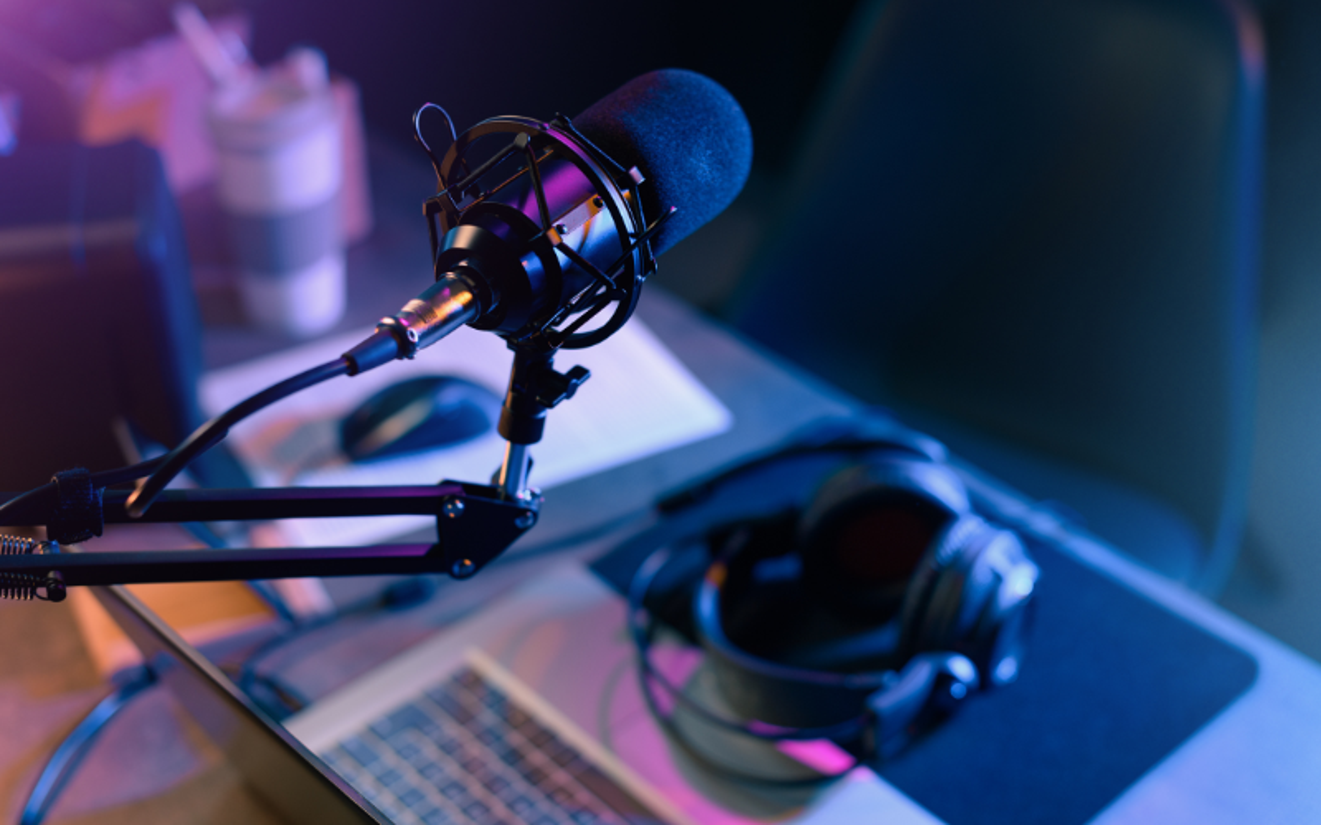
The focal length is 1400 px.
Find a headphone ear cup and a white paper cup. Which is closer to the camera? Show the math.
Headphone ear cup: pixel (875, 532), depth ≈ 70.1 cm
White paper cup: pixel (283, 195), depth ≈ 91.2 cm
Depths: 70.1 < 91.2
Closer: headphone ear cup
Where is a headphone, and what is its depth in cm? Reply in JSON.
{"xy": [847, 604], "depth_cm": 72.0}
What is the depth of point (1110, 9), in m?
1.030
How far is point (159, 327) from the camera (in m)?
0.776
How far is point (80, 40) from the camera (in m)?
1.163
